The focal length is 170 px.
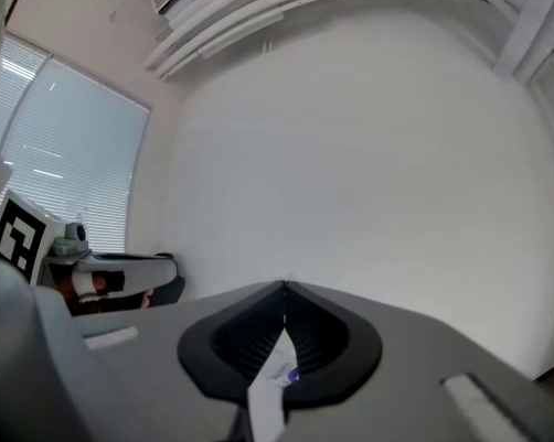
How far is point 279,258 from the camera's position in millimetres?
784

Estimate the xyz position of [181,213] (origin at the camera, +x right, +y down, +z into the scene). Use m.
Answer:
(-0.708, -0.047, 1.150)

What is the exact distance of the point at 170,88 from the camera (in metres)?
1.257

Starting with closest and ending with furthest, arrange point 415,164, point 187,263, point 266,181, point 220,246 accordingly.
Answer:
point 415,164 → point 266,181 → point 220,246 → point 187,263

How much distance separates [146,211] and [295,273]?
127.3 cm

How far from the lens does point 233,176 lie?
0.948 metres

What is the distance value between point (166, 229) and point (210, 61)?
6.051 feet

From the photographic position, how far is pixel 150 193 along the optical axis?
1.211m

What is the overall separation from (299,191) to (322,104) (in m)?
0.493

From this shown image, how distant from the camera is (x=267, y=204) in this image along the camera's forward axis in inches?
32.72

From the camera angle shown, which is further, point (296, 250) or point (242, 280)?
point (242, 280)

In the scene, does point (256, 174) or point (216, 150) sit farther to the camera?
point (216, 150)

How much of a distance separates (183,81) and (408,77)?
2.102m

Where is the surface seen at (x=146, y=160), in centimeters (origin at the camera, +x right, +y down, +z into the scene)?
(-113.0, -49.1, 116.9)

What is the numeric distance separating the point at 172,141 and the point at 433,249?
2.023 m

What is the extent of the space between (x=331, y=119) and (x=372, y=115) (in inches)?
7.90

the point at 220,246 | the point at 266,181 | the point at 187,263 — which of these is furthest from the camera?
the point at 187,263

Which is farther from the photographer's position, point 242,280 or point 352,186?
point 242,280

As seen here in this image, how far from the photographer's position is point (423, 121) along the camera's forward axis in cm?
51.4

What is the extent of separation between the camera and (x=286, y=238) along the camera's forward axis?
777 mm

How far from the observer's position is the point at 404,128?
55.6cm

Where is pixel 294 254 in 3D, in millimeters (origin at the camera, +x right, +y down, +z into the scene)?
(77, 152, 755)

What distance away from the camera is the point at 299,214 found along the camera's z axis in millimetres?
755
